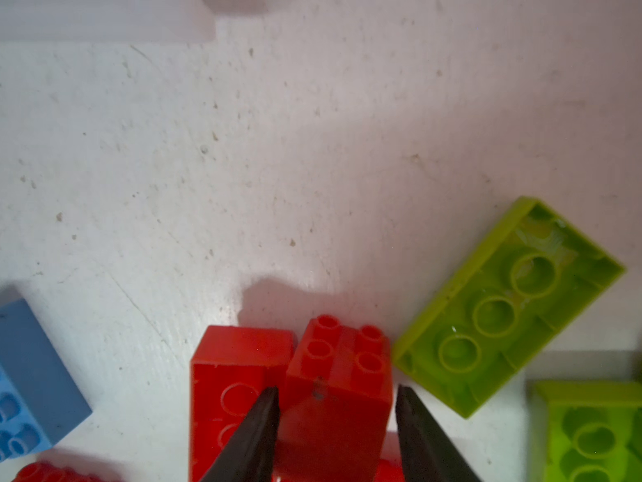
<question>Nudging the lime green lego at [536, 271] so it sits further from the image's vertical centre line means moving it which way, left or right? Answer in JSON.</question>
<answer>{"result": "right"}</answer>
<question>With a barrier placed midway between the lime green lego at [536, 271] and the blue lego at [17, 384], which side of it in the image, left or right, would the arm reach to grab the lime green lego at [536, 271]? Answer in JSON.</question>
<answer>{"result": "right"}</answer>
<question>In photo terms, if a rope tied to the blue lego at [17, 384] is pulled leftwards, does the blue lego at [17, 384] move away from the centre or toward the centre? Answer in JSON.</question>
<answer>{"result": "away from the centre"}</answer>
